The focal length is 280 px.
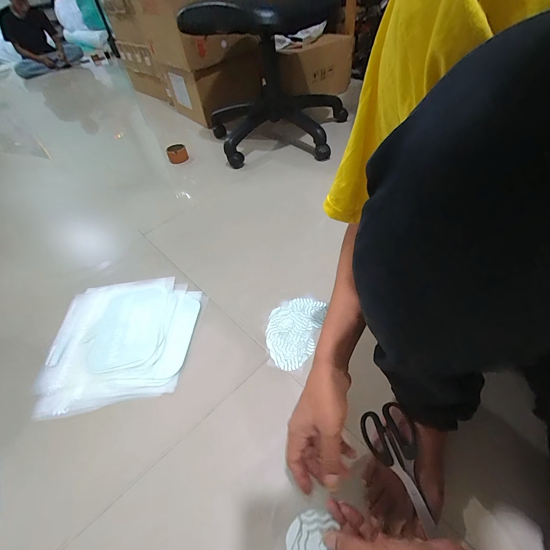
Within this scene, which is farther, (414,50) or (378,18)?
(378,18)

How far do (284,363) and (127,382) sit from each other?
0.307 meters

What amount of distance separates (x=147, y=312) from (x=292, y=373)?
1.210 ft

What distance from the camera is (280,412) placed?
49.9 centimetres

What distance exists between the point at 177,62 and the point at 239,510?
61.63 inches

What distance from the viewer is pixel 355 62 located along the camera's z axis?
1.707 meters

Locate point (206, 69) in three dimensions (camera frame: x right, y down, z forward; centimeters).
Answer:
(-30.4, -91.2, 126.1)

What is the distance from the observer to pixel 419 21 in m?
0.183

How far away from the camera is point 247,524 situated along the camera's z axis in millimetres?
411

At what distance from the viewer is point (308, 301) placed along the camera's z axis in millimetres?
651

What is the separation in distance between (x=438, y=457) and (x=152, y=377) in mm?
494

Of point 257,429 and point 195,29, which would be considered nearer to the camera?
point 257,429

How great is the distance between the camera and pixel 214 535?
40.8 centimetres

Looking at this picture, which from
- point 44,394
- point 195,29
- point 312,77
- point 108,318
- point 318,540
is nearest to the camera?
point 318,540

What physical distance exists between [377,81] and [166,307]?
602mm

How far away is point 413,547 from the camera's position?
0.883 feet

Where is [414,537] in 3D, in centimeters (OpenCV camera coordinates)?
(17.2, 32.5, 35.2)

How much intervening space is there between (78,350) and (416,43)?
74.3 cm

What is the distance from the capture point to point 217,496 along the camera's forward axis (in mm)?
435

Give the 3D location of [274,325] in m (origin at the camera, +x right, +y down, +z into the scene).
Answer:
(0.000, 0.111, 0.619)

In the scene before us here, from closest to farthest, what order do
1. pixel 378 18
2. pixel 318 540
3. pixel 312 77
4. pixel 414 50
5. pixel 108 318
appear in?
pixel 414 50
pixel 318 540
pixel 108 318
pixel 312 77
pixel 378 18

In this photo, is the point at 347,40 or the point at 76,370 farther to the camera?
the point at 347,40

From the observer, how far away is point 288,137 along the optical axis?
4.166 feet
